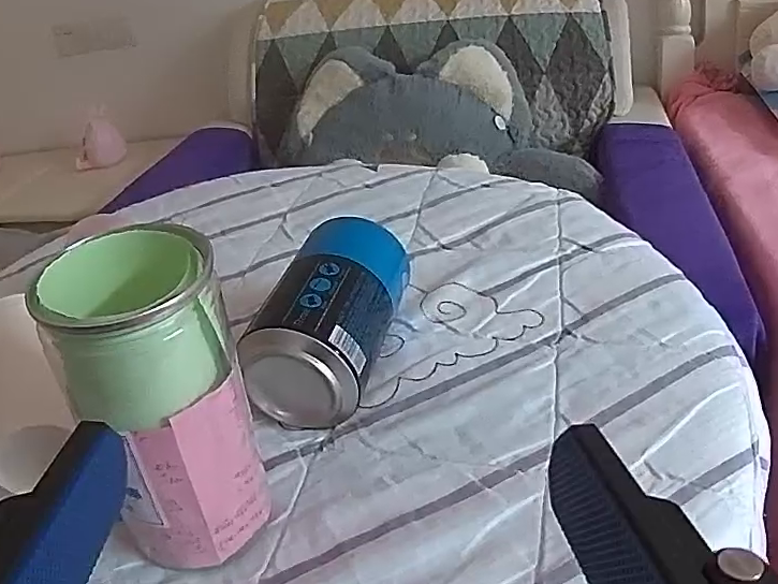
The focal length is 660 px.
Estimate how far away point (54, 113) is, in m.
1.65
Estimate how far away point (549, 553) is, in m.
0.23
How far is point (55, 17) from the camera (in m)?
1.51
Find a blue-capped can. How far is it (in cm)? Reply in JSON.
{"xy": [307, 351], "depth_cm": 29.8}
